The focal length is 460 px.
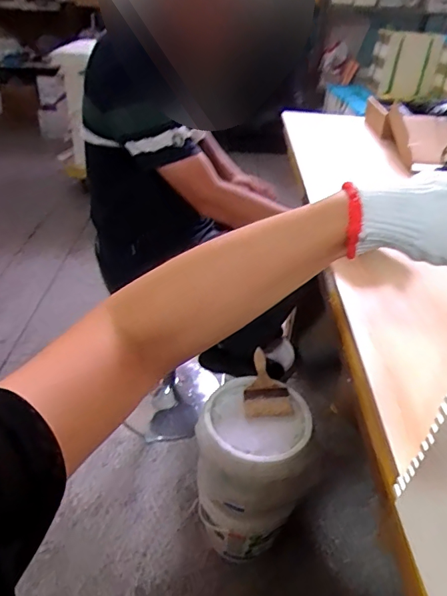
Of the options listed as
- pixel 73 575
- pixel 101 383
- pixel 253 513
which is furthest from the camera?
pixel 73 575

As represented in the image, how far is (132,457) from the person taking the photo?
145.5cm

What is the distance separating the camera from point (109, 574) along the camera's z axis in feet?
3.886

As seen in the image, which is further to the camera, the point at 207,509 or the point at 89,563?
the point at 89,563

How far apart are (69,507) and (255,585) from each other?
0.553 m

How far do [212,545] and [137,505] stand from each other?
24.6 cm

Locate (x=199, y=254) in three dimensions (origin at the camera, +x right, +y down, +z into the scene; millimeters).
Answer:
(-18, -33, 348)

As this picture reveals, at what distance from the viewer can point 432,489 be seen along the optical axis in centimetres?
43.7

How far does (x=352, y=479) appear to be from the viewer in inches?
55.94

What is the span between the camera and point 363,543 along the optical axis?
1.282m

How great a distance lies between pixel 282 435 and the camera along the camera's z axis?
1003 mm

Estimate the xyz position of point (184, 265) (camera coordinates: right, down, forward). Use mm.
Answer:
(-30, -25, 353)

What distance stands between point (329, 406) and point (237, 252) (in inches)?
57.98

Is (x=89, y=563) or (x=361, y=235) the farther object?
(x=89, y=563)

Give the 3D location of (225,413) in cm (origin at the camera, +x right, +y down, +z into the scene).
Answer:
(0.5, 26.6, 104.9)

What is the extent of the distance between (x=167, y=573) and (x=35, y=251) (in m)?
1.655

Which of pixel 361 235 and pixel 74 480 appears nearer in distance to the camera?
pixel 361 235

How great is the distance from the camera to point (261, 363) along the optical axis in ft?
3.766

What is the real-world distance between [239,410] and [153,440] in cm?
59.0

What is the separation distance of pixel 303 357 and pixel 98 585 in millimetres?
1000

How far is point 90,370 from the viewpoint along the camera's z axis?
309mm

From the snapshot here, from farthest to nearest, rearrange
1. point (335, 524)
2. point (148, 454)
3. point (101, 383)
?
point (148, 454) > point (335, 524) > point (101, 383)

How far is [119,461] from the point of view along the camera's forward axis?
143.9 cm
